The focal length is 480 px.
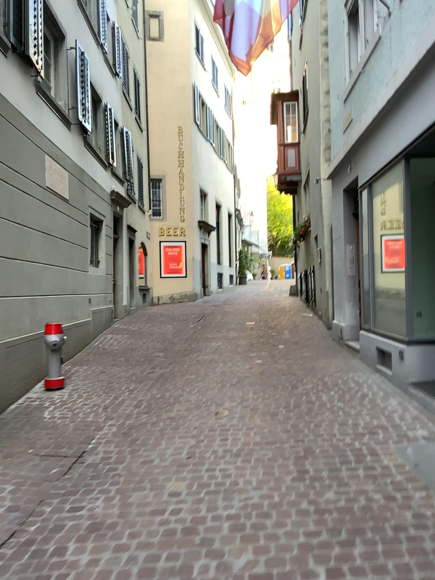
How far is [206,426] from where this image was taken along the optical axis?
4086mm

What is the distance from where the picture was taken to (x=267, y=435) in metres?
3.76

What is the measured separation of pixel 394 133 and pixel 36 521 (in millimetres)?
4578

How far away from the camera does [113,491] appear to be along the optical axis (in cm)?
303

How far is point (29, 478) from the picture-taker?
3.31 meters

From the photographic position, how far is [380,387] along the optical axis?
16.2 ft

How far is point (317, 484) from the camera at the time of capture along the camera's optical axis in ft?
9.43

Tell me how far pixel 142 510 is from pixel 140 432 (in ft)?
4.17

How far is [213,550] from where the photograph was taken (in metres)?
2.32

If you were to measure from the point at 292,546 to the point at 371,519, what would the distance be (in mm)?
475

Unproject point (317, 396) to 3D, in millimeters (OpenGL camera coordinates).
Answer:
(987, -1106, -4688)

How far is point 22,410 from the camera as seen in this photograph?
15.5 feet

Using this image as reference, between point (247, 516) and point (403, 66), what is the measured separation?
3787 mm

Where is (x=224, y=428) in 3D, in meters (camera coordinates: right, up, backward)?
(0.06, -1.21, -4.00)

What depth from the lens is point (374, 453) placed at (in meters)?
3.28

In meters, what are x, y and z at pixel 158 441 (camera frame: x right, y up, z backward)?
(-0.46, -1.26, -3.80)
